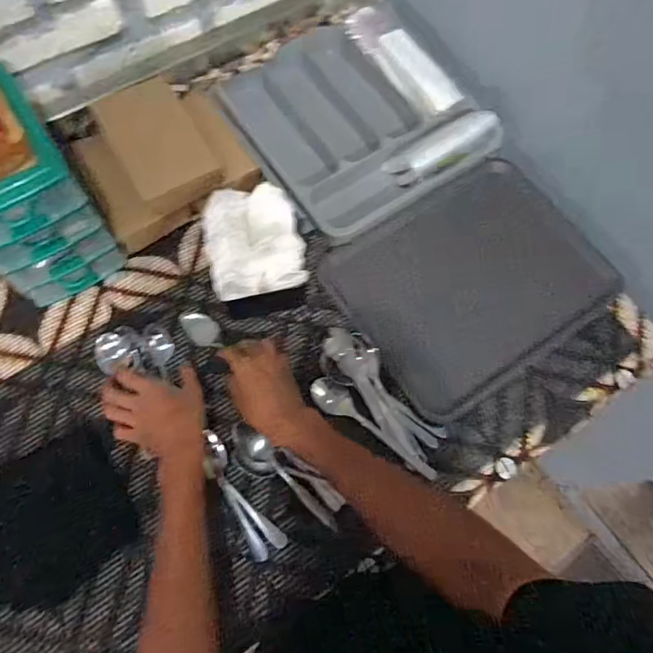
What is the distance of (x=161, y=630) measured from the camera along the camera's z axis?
0.42 m

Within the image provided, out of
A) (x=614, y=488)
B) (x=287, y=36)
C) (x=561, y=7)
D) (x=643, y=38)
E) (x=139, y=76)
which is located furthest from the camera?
(x=614, y=488)

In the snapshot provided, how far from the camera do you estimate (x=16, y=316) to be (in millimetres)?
664

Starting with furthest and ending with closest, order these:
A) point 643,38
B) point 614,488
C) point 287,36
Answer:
point 614,488 > point 287,36 > point 643,38

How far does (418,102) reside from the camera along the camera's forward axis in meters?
0.75

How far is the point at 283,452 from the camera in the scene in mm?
605

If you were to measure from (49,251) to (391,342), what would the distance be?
1.476 ft

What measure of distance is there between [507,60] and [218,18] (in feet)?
1.40

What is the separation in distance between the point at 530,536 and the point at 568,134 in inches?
46.16

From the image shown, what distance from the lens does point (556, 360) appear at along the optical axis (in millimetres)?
670

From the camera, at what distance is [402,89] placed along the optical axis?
75.9 cm

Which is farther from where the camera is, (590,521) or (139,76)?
(590,521)

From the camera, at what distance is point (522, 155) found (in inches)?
29.52

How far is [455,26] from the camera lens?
2.501 ft

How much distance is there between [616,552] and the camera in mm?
1302

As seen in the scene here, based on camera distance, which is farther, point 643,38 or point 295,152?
point 295,152

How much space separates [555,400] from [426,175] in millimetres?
355

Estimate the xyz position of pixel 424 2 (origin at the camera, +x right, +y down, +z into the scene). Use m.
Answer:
(0.153, -0.508, 0.779)

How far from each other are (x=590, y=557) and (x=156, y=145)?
1449 millimetres

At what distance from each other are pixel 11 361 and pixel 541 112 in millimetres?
805

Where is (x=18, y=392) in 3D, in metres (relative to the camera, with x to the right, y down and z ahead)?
(-0.398, 0.085, 0.633)

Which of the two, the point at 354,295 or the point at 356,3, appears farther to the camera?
the point at 356,3

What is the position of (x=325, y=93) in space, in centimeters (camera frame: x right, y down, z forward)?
(-0.2, -36.4, 77.4)
